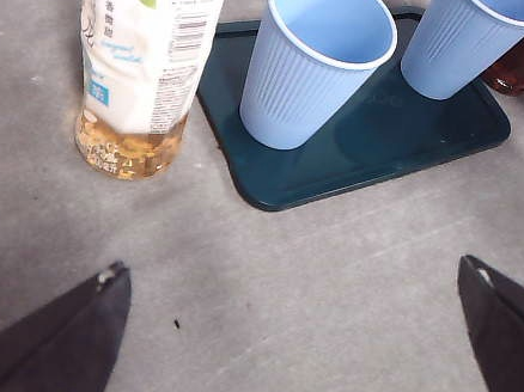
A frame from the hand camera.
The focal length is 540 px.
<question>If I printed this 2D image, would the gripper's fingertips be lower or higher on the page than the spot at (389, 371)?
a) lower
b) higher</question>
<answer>b)</answer>
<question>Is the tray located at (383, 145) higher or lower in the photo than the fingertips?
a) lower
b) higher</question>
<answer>b)</answer>
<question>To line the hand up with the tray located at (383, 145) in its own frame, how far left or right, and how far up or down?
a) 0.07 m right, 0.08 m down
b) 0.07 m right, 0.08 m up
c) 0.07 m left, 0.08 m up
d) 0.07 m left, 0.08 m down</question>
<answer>a)</answer>
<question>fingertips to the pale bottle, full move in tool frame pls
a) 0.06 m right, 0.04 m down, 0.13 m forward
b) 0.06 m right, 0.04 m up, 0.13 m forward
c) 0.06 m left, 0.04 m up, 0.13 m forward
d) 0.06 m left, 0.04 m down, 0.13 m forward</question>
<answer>c)</answer>
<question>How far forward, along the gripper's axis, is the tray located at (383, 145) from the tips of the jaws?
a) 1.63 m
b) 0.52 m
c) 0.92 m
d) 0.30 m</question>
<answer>d)</answer>
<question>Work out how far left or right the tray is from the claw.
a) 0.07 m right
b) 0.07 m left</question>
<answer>a)</answer>
